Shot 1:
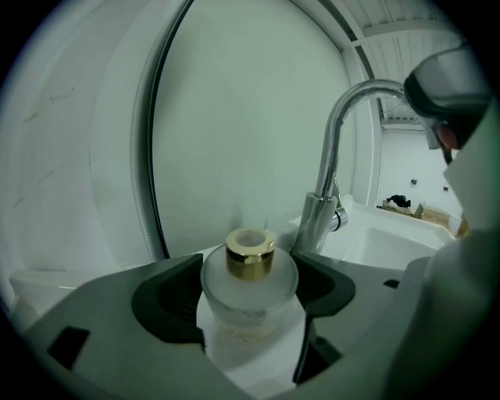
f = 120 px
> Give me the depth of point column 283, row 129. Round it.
36 centimeters
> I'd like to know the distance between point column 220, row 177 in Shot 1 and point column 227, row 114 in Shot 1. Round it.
16 centimeters
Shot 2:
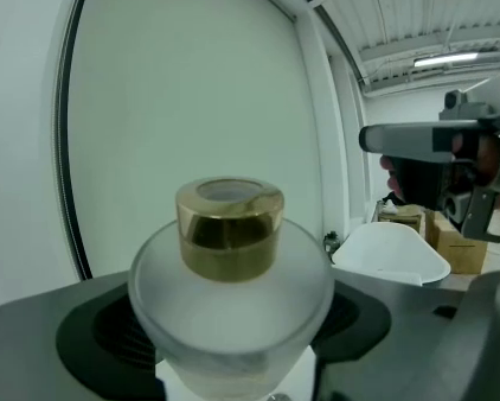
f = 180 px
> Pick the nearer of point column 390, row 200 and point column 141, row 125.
point column 141, row 125
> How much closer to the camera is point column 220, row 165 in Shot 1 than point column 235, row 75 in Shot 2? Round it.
36 centimeters
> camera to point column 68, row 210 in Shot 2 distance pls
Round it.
27 centimeters
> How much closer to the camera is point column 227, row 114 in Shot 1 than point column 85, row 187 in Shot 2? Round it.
5 centimeters
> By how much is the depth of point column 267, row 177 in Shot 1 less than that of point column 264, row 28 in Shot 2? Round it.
44 centimeters
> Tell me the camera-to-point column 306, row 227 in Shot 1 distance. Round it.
17 centimeters
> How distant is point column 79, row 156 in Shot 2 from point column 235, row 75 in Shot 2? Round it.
64 centimeters
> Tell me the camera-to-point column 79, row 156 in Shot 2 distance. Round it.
29 centimeters
